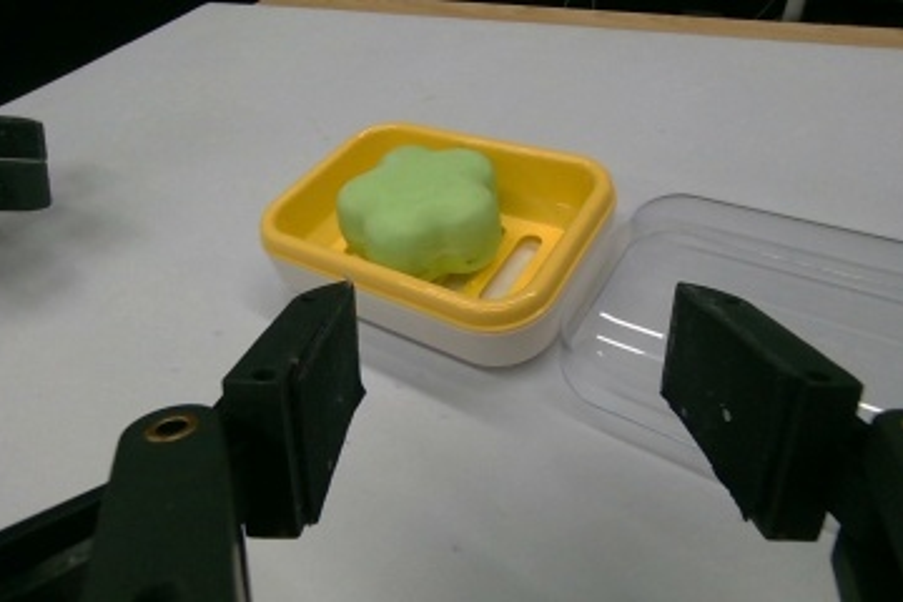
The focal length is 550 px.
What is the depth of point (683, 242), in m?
0.226
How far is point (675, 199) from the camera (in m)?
0.247
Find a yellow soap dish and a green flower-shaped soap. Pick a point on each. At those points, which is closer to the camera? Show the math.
Yellow soap dish: pixel (314, 206), depth ≈ 24.1 cm
Green flower-shaped soap: pixel (420, 206), depth ≈ 19.6 cm
Depths: 19.6 < 24.1
Closer: green flower-shaped soap
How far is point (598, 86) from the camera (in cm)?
32.8
